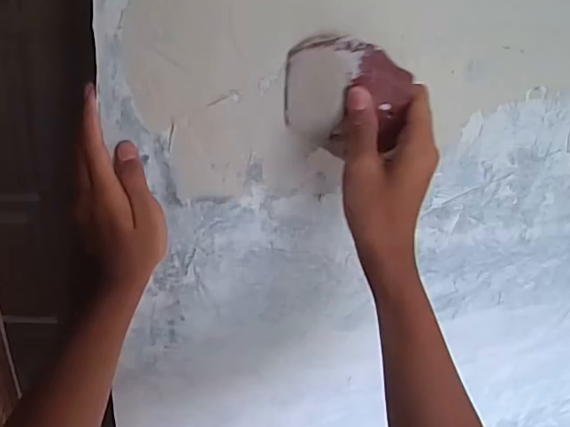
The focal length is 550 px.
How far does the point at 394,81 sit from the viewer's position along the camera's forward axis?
1.244 feet

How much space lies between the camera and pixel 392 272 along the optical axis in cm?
38.0

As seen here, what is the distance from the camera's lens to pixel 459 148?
1.644 feet

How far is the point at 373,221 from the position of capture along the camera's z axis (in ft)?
1.238

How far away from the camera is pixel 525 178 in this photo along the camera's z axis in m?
0.552

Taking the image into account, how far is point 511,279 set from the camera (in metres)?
0.667
